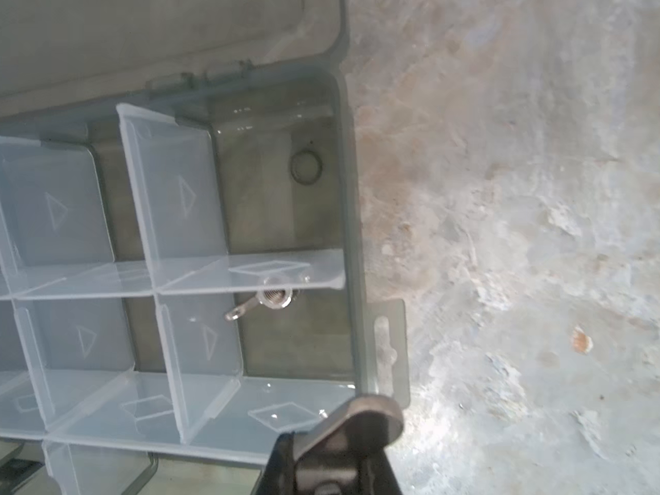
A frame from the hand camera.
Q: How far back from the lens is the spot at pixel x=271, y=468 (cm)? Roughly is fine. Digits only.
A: 7
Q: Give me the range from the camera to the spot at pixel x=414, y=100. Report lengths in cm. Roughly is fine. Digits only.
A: 15
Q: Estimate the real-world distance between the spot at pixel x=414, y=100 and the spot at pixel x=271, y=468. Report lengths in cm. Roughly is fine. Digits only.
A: 14
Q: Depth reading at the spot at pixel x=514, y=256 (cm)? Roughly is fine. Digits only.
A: 15
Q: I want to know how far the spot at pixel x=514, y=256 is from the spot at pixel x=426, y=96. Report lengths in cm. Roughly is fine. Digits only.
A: 8
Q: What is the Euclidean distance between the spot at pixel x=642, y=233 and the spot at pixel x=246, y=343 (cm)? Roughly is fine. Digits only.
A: 19
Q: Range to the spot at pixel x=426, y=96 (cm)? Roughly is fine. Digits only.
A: 15
